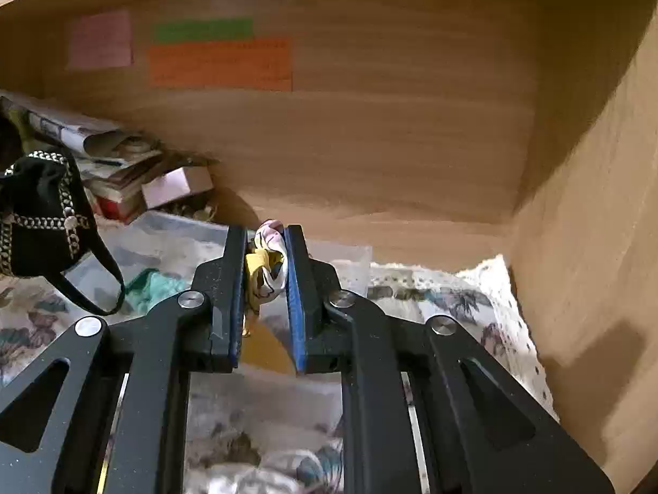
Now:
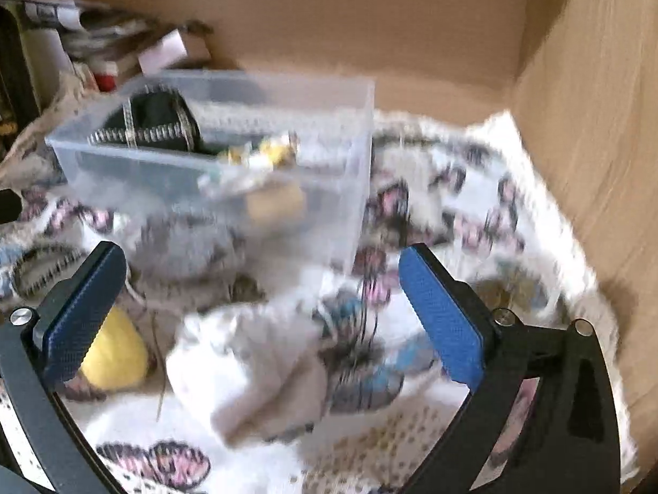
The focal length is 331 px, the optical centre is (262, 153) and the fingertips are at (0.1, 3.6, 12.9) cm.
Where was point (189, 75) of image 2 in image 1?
[189, 221]
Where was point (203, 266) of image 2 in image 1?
[206, 435]
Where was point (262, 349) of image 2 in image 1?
out of view
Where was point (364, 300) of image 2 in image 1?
[342, 456]
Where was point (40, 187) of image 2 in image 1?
[47, 311]
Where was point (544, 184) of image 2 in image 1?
[527, 327]
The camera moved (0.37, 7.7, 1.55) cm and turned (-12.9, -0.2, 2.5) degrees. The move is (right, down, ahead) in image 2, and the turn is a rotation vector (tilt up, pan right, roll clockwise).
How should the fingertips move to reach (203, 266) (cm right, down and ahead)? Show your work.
In image 1: (206, 435)
Lens distortion: too large to triangulate
Depth by eye ~ 17.2 cm
Right of the camera ~ -3.3 cm
Down from the camera ~ 6.2 cm
From the fingertips = (right, down, depth) - fingertips = (-3.3, 6.2, 17.2) - (0.1, 3.6, 12.9) = (-3.4, 2.6, 4.3) cm
Would the fingertips close on that exact spot? no
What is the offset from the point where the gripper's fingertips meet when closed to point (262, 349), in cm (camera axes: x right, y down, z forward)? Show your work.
In image 1: out of view, so can't triangulate
Depth by eye ~ 11.5 cm
Right of the camera ~ 0.0 cm
Down from the camera ~ 7.8 cm
From the fingertips = (right, down, depth) - fingertips = (0.0, 7.8, 11.5) - (0.1, 3.6, 12.9) = (-0.1, 4.2, -1.4) cm
Would the fingertips close on that exact spot? no
